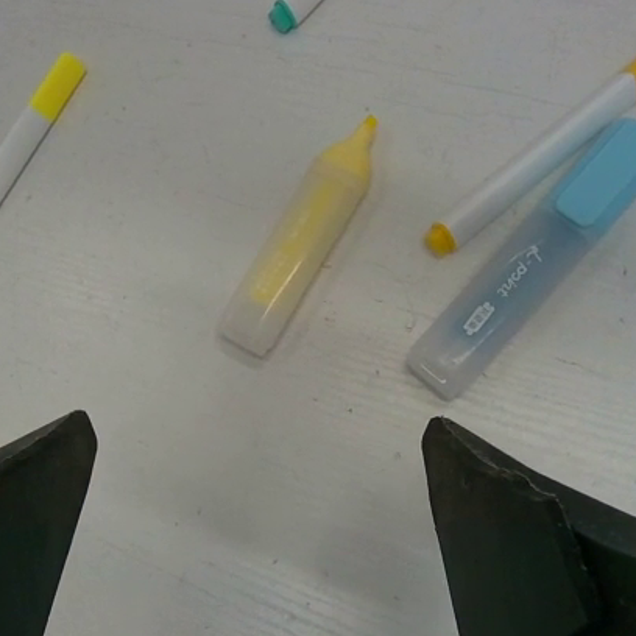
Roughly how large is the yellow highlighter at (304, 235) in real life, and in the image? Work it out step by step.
Actual size ≈ 10.4 cm
Edge pixels: (237, 346), (375, 120)
Size in the image = sqrt((375 - 237)^2 + (346 - 120)^2) = 265 px
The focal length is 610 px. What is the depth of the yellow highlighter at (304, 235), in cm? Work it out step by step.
Distance from the camera = focal length * actual size / size in the image = 610 * 10.4 / 265 = 23.9 cm
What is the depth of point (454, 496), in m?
0.13
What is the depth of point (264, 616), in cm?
22.3
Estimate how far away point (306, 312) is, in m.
0.24
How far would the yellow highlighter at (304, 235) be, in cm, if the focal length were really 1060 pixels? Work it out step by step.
Distance from the camera = focal length * actual size / size in the image = 1060 * 10.4 / 265 = 41.6 cm
